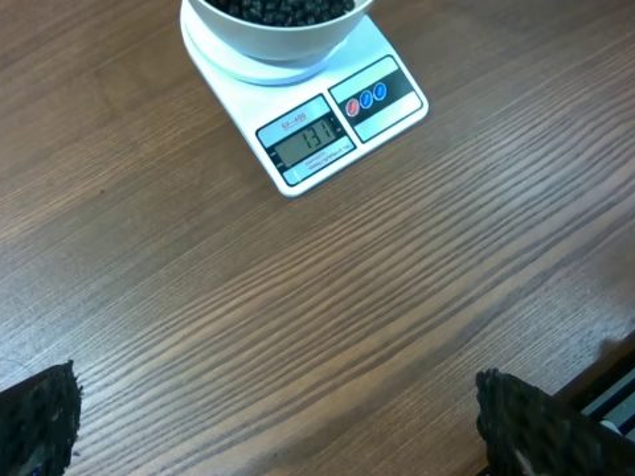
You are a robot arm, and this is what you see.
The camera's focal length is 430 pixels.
**Which horizontal and vertical shift centers the end effector on the white bowl @ (x=277, y=44)? No need to be exact.**
1 centimeter to the left, then 6 centimeters up

**Tool tip moves 60 centimeters along its heading. Still short of the white bowl @ (x=277, y=44) afterwards? True or false?**
False

**Tell me the gap between the fingertips and the scale @ (x=318, y=110). No need to be exact.**
30 centimeters

